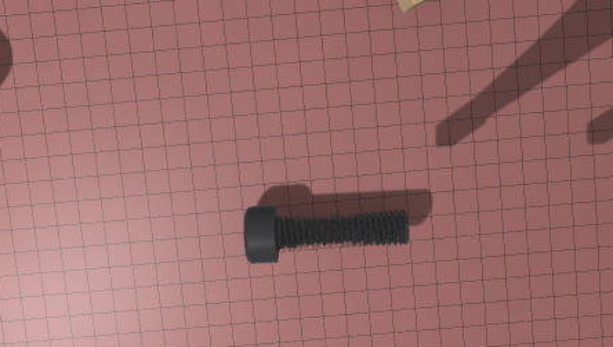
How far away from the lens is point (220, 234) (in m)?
0.26

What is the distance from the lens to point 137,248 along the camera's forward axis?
25.9 centimetres

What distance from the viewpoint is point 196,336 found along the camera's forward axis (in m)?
0.27

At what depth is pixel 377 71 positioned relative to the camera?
24.4cm

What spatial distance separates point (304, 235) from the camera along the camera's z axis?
0.780 ft

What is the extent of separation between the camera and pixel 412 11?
239 mm

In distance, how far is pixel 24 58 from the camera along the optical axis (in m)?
0.25

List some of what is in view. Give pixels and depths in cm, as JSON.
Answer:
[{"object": "bolt", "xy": [320, 231], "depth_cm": 23.8}]
